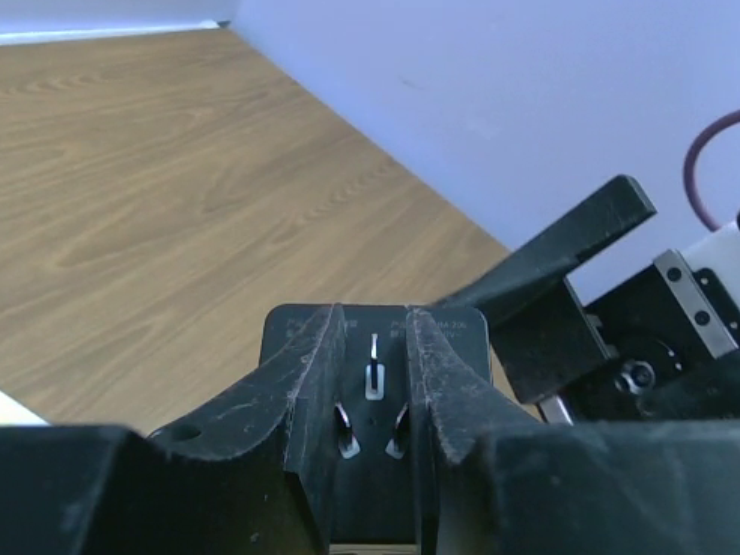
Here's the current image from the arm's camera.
- which nearer the point at (636, 163) vs the point at (89, 152): The point at (89, 152)
- the point at (128, 205) compared to the point at (137, 330), nearer: The point at (137, 330)
- deeper object, the point at (78, 167) vs the point at (352, 241): The point at (352, 241)
- the point at (241, 285) depth estimate: 467 millimetres
